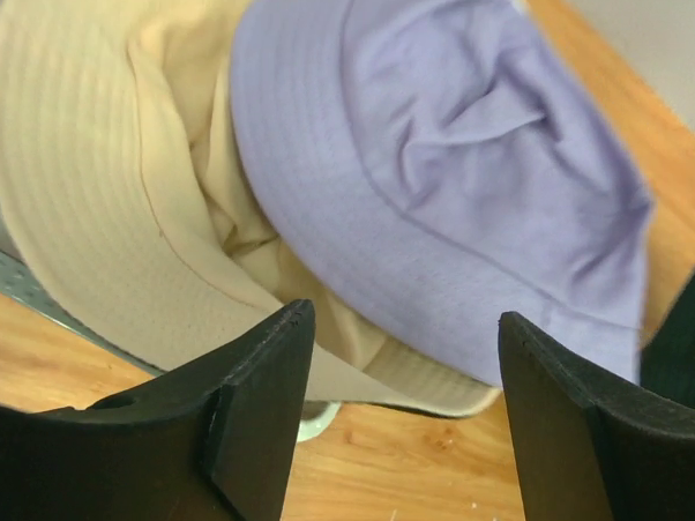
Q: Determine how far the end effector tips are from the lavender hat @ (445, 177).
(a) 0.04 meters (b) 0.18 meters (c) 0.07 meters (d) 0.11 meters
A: d
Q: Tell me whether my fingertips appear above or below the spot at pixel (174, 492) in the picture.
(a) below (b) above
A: b
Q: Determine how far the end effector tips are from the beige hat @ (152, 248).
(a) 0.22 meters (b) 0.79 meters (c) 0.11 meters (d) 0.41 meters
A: c
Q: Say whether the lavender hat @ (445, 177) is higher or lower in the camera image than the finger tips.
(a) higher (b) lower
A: a
